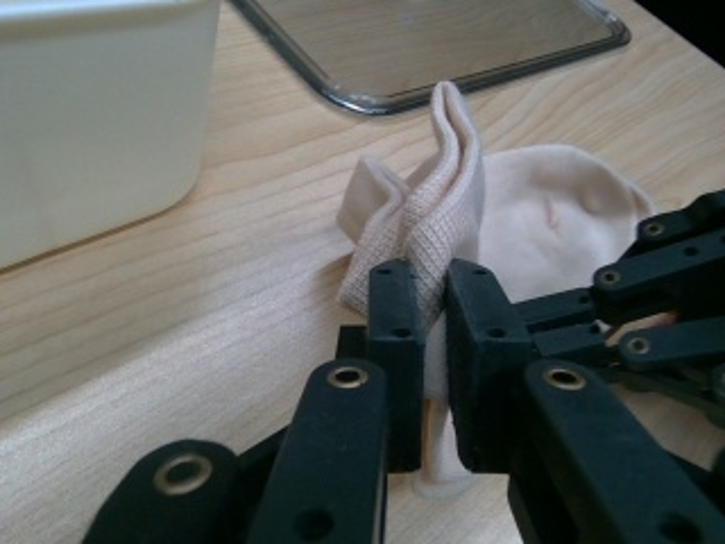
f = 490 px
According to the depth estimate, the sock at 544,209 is eighteen centimetres from the camera.
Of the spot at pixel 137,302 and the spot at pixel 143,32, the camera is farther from the spot at pixel 137,302.
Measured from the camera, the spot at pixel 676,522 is four centimetres away.
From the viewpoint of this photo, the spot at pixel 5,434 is twelve centimetres away.
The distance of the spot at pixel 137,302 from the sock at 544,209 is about fourteen centimetres.
